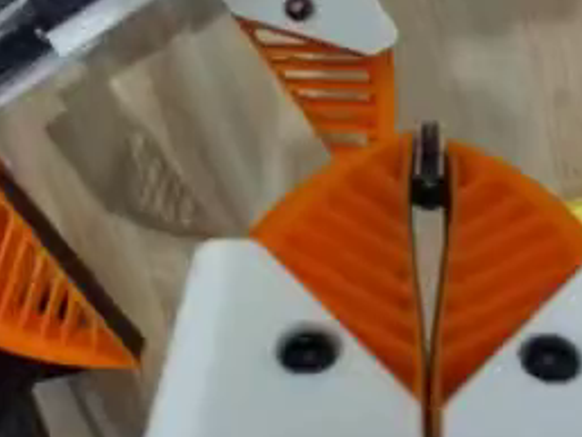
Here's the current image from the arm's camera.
distance camera to point (x=340, y=100) ... 27.4 cm
point (x=537, y=26) distance to camera ... 41.8 cm
measured distance point (x=562, y=241) to point (x=229, y=288) ... 6.6 cm
point (x=311, y=71)-to-point (x=555, y=141) depth gap ... 16.4 cm
point (x=562, y=241) z-depth ... 16.3 cm
camera range to point (x=229, y=288) ... 15.6 cm
lens-to-point (x=535, y=118) distance ... 43.3 cm
